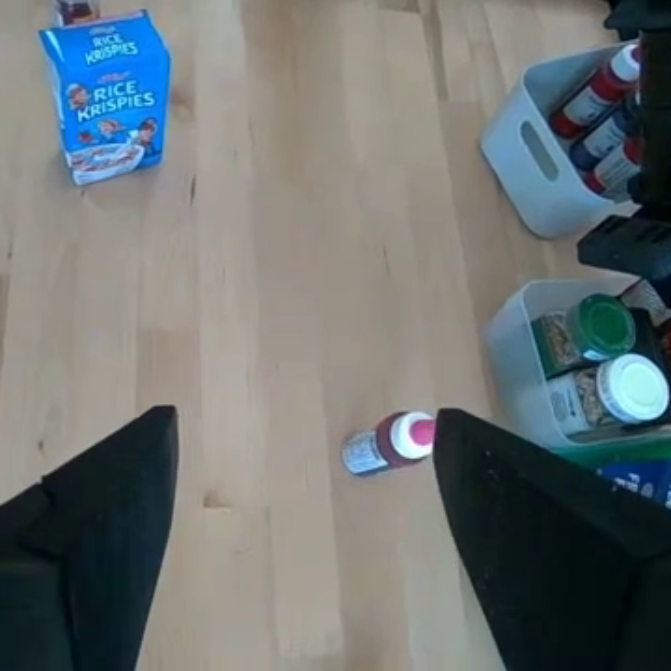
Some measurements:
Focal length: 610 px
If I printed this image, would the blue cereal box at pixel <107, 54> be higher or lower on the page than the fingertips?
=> Higher.
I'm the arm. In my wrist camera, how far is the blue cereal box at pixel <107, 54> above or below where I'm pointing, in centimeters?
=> Up: 8.5 cm.
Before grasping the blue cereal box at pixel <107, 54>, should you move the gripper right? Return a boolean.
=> False
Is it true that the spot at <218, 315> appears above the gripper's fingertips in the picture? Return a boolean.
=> True.
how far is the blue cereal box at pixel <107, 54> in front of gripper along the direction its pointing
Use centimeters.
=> 31.8 cm.
